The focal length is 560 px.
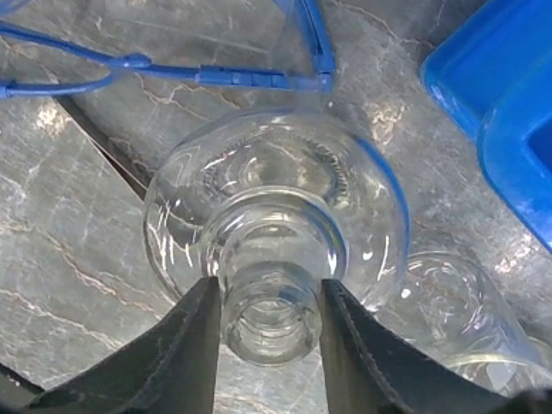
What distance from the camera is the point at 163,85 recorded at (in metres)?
0.192

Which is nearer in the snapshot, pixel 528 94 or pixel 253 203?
pixel 528 94

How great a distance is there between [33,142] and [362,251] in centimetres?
12.5

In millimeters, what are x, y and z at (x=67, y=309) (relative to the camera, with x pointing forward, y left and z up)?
(230, 87, -43)

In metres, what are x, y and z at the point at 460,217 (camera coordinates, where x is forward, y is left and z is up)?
(0.207, -0.069, -0.004)

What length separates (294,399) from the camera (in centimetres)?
24.4

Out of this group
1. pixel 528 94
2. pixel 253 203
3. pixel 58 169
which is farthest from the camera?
pixel 58 169

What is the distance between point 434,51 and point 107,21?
4.27 inches

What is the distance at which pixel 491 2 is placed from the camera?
0.173 m

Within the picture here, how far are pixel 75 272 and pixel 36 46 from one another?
88 millimetres

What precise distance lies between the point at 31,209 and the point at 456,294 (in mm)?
168

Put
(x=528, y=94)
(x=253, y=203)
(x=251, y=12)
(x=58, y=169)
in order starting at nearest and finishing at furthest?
1. (x=528, y=94)
2. (x=253, y=203)
3. (x=251, y=12)
4. (x=58, y=169)

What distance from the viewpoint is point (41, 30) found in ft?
0.610

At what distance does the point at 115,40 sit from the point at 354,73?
0.265 ft

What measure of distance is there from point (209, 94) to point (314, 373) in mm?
126

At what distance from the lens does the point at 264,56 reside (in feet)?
0.611

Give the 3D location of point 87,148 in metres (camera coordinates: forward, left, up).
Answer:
(0.202, 0.069, 0.021)

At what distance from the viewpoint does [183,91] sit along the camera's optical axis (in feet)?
0.631

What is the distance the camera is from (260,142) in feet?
0.534

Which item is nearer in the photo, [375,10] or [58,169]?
[375,10]

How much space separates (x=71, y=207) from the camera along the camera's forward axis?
21.1cm

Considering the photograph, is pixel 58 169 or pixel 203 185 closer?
pixel 203 185

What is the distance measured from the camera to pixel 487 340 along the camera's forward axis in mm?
215
